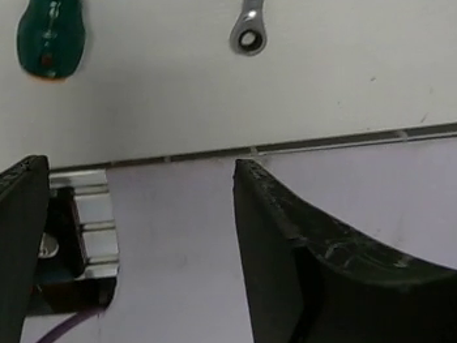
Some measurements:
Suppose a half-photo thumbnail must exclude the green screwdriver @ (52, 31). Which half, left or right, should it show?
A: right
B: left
A
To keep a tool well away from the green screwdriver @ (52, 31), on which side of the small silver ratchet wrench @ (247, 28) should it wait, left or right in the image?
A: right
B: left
A
